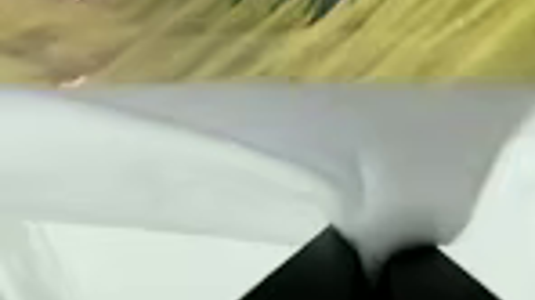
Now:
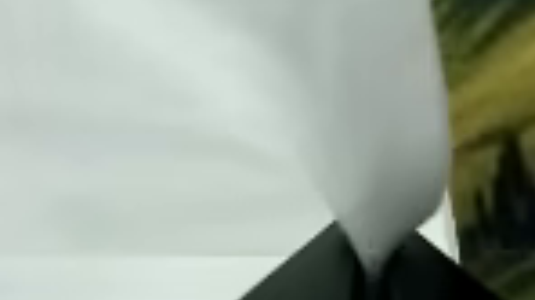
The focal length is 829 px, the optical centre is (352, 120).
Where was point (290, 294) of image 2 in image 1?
on the gripper
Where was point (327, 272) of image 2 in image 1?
on the gripper
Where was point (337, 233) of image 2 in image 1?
on the gripper
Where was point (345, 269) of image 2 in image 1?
on the gripper
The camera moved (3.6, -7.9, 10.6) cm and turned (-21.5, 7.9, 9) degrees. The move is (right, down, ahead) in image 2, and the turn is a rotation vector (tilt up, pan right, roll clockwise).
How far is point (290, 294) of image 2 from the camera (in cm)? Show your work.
Same point in image 1: it moves with the camera, so can't triangulate
Depth by eye ≈ 12.2 cm
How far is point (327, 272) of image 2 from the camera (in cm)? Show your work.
Same point in image 1: it moves with the camera, so can't triangulate
Depth by eye ≈ 13.0 cm
